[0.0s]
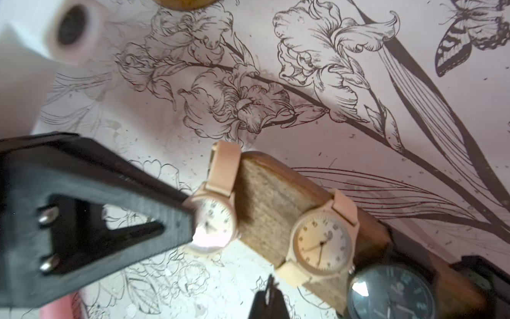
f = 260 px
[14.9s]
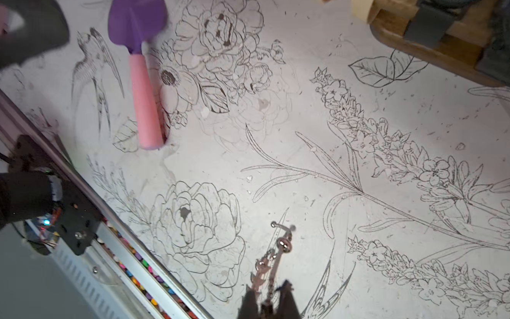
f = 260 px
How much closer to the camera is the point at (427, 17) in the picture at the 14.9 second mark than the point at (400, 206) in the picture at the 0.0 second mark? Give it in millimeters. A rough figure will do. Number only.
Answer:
56
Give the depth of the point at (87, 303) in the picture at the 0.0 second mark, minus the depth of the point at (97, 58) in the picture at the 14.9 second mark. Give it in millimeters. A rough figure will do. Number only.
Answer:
-94
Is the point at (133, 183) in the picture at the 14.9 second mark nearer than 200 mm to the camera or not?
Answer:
no
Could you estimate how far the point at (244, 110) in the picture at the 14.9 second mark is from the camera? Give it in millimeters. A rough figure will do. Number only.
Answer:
281
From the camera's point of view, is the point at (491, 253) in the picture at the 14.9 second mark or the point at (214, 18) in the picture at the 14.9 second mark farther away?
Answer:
point at (214, 18) in the picture at the 14.9 second mark
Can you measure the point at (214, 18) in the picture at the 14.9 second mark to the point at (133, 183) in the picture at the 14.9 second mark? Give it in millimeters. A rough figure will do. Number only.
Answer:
218
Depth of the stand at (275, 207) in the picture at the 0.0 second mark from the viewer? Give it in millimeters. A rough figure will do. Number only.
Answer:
139
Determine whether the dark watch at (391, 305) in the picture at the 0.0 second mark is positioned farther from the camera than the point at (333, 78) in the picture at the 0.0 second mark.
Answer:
no
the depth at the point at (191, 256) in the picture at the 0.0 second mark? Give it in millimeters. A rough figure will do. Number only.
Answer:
246
